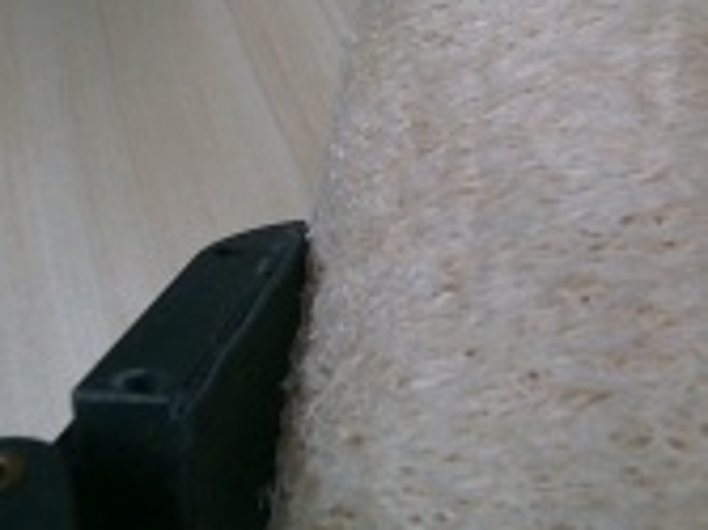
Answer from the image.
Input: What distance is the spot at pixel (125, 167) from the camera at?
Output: In camera coordinates, the spot at pixel (125, 167) has a depth of 18.4 centimetres.
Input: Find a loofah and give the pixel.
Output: (625, 260)
